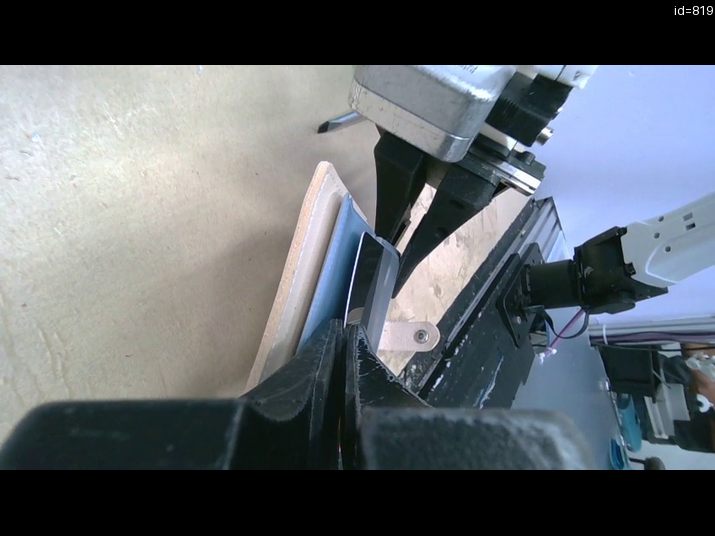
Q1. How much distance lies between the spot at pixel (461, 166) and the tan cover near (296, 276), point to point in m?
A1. 0.088 meters.

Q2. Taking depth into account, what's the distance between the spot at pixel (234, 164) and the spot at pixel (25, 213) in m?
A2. 0.097 meters.

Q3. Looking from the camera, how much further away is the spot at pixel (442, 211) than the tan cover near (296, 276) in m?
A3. 0.057 meters.

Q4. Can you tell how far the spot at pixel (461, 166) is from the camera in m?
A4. 0.157 meters.

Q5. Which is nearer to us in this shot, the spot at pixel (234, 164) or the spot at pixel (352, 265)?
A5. The spot at pixel (352, 265).

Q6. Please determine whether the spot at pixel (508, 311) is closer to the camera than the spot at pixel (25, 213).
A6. No.

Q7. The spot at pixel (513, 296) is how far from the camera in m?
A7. 0.461 meters.

